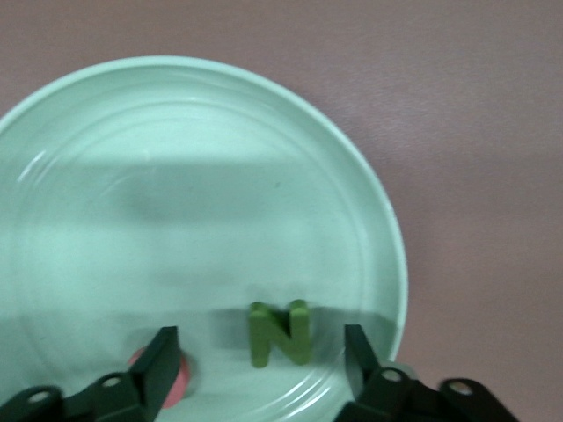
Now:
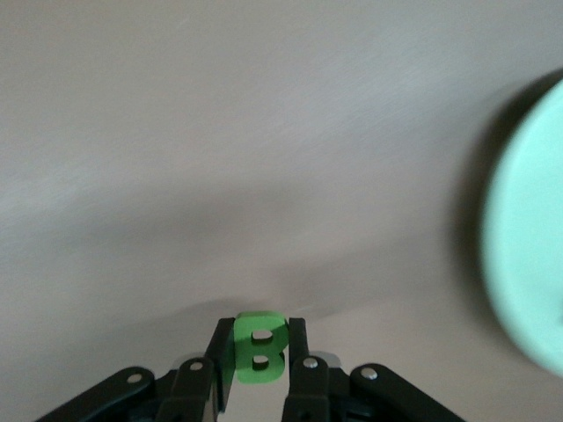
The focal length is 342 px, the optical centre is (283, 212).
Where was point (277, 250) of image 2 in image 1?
out of view
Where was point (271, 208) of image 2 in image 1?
out of view
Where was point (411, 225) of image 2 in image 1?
out of view
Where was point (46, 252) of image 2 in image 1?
out of view
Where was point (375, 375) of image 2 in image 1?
on the gripper
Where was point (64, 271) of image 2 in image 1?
out of view
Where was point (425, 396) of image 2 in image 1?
on the gripper
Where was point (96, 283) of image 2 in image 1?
out of view
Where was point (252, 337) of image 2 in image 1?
moved
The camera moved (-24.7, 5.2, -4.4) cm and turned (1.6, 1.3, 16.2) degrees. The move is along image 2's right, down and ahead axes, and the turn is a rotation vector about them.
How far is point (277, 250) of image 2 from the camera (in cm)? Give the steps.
In image 1: out of view, so can't triangulate
Depth ≈ 20.0 cm
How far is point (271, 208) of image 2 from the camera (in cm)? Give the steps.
In image 1: out of view, so can't triangulate
Depth ≈ 19.6 cm
